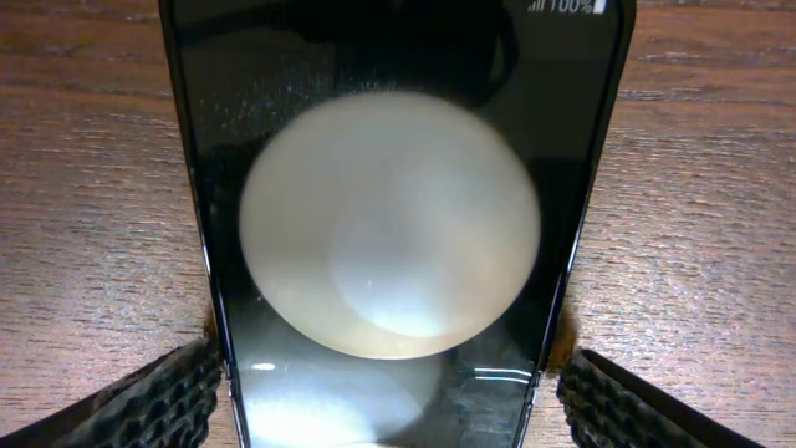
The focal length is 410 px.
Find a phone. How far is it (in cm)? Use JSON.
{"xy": [515, 57], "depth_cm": 6.7}
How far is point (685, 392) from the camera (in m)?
0.105
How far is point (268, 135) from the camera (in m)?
0.071
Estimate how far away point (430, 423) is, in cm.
10.2
